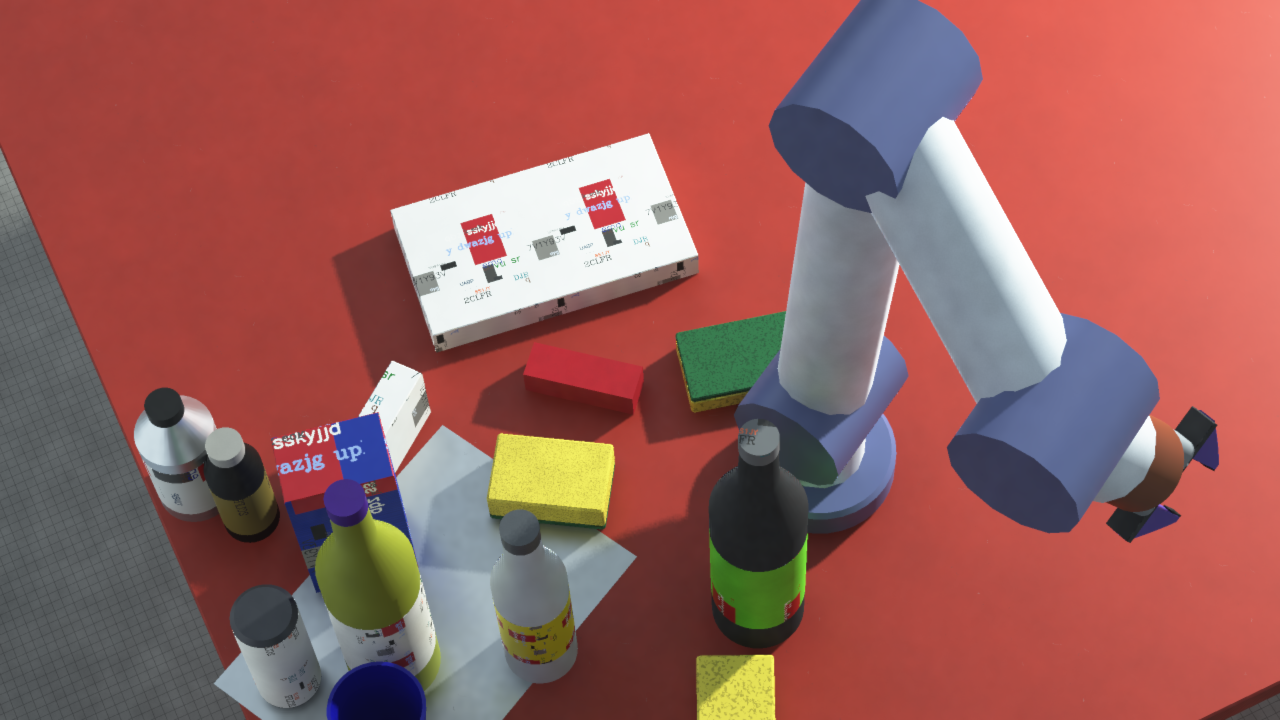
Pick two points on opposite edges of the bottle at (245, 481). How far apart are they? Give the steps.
Physical size ≈ 4.7 cm
Edges: (212, 495), (266, 473)
Size in pixels = √((266 - 212)² + (495 - 473)²) = 58 px
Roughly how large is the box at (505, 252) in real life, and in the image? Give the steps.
Physical size ≈ 24.2 cm
Edges: (412, 281), (675, 201)
Size in pixels = √((675 - 412)² + (281 - 201)²) = 275 px
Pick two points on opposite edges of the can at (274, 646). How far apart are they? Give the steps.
Physical size ≈ 5.1 cm
Edges: (245, 659), (307, 633)
Size in pixels = √((307 - 245)² + (659 - 633)²) = 67 px
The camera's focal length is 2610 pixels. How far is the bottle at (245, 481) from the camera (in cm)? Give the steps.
Depth = focal length × physical size / size in pixels = 2610 × 4.7 / 58 = 211.5 cm
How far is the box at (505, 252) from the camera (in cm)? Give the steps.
Depth = focal length × physical size / size in pixels = 2610 × 24.2 / 275 = 229.7 cm
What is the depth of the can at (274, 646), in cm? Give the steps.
Depth = focal length × physical size / size in pixels = 2610 × 5.1 / 67 = 198.7 cm
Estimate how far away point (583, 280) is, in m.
2.271
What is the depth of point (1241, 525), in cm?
216.8
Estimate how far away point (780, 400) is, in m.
2.043
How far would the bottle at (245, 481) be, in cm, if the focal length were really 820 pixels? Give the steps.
Depth = focal length × physical size / size in pixels = 820 × 4.7 / 58 = 66.4 cm
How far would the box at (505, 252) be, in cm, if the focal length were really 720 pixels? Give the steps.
Depth = focal length × physical size / size in pixels = 720 × 24.2 / 275 = 63.4 cm
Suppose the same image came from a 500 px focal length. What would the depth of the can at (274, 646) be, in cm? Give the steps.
Depth = focal length × physical size / size in pixels = 500 × 5.1 / 67 = 38.1 cm
